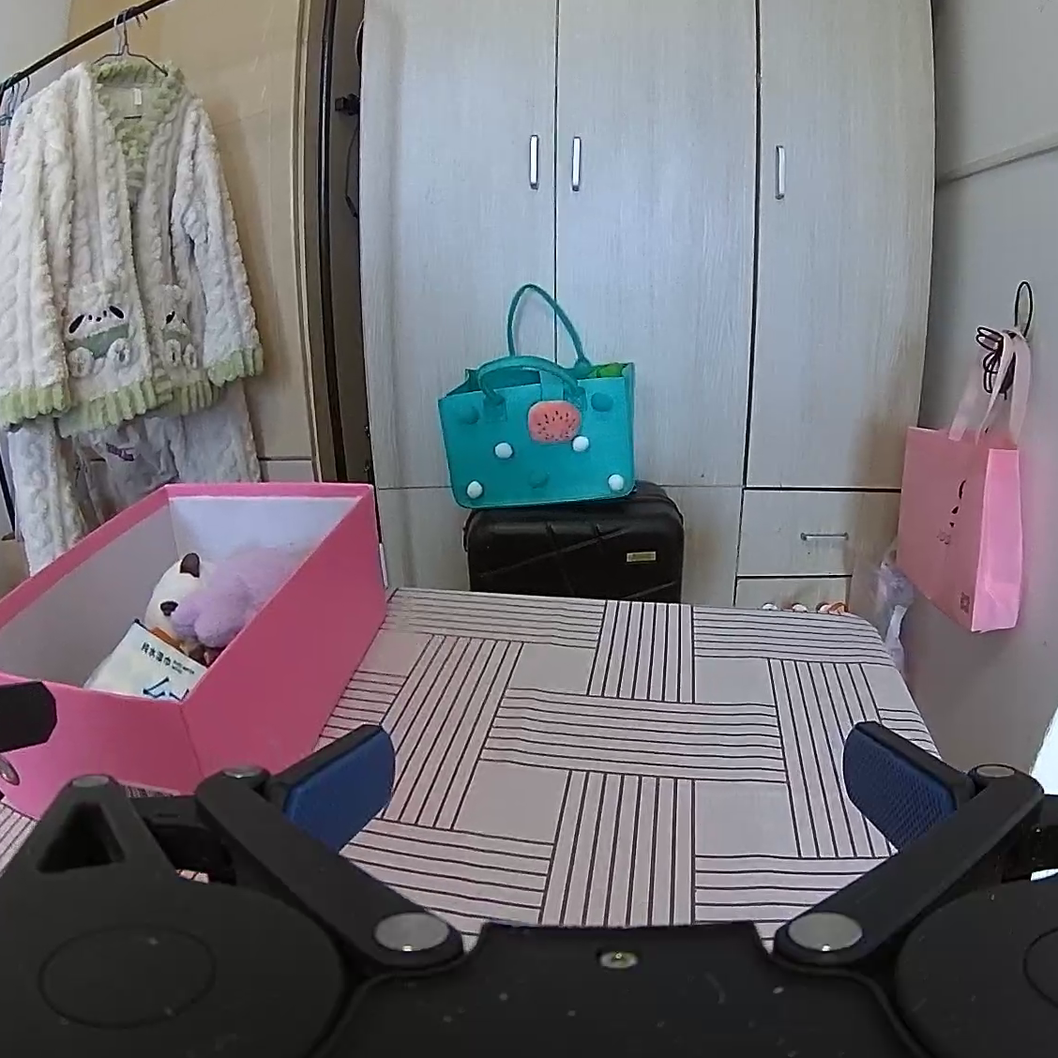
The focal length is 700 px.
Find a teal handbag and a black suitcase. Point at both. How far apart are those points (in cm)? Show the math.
Teal handbag: pixel (538, 435), depth ≈ 105.7 cm
Black suitcase: pixel (576, 543), depth ≈ 110.3 cm
Offset across the image ≈ 17.4 cm
Depth offset = 110.3 − 105.7 = 4.6 cm
Distance = √(offset across the image² + depth offset²) = √(17.4² + 4.6²) = 18.0 cm
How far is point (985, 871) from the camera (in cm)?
6.8
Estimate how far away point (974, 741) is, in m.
1.009
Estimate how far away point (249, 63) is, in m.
0.984
